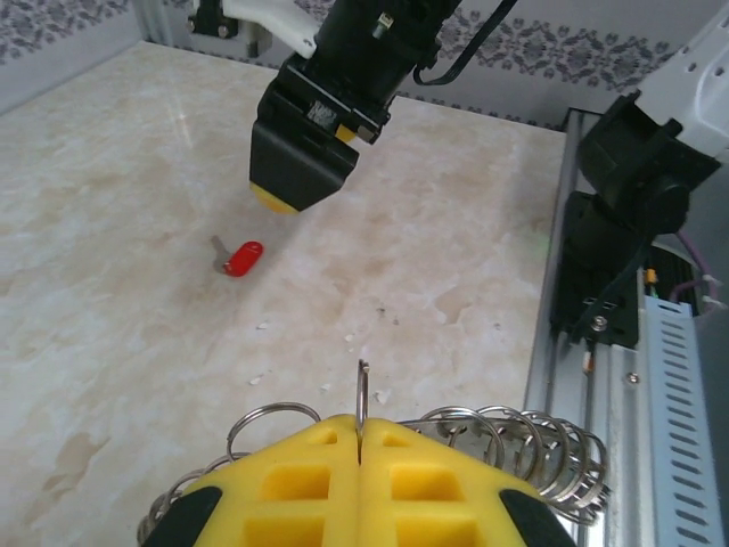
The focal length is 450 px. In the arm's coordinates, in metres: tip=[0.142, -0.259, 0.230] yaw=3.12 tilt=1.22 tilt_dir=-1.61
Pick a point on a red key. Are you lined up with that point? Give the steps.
Red key: pixel (248, 253)
Going straight down, the gripper lands: below the image
Gap right in the image ≈ -0.096 m
Gap up in the image ≈ 0.269 m
Image right, in the arm's axes = (cos(yaw), sin(yaw)) = (cos(3.12), sin(3.12)) = (-1.000, 0.022)
Image up, in the arm's axes = (-sin(yaw), cos(yaw)) = (-0.022, -1.000)
Move = gap right · image right + gap up · image up = -0.096 · (-1.000, 0.022) + 0.269 · (-0.022, -1.000) = (0.090, -0.271) m
Target = tip + move = (0.142, -0.259) + (0.090, -0.271) = (0.232, -0.530) m
Distance to move = √(0.090² + (-0.271)²) = 0.286 m
Lined up (within 0.02 m)? 0.286 ≥ 0.02, so no
